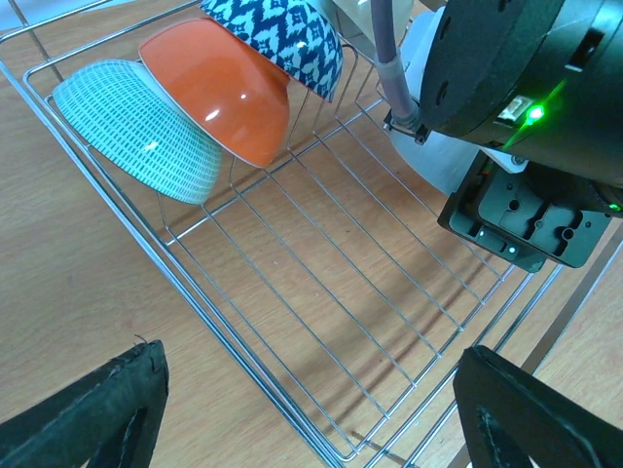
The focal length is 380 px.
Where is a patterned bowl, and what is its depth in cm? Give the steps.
Location: (111, 101)
Edges: (112, 161), (174, 103)
Apparent size = √((174 - 112)² + (161 - 103)²) = 85 px
Physical size ≈ 4.8 cm
Distance from the camera = focal length · physical size / apparent size = 380 · 4.8 / 85 = 21.5 cm
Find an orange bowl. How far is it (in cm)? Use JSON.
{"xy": [224, 83], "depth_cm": 22.2}
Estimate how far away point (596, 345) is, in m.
0.328
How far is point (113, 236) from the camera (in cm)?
30.0
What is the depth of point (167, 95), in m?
0.214
